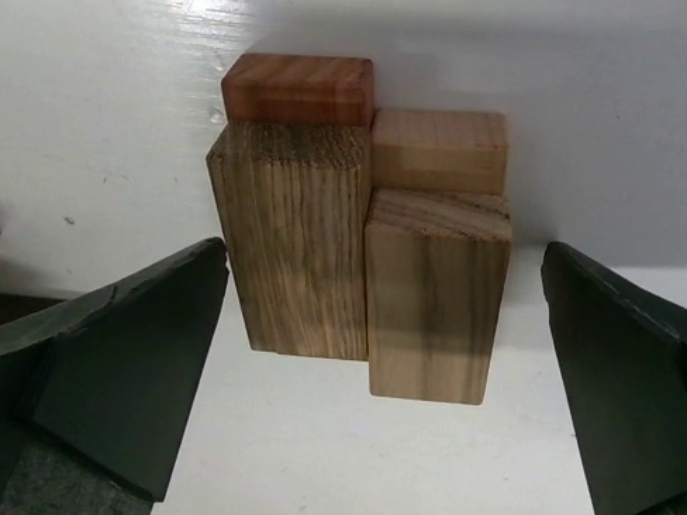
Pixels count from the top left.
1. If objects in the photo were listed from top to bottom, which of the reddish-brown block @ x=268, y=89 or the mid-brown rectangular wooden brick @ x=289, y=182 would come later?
the mid-brown rectangular wooden brick
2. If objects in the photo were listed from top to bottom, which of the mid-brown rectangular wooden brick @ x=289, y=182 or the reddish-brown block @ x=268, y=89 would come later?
the mid-brown rectangular wooden brick
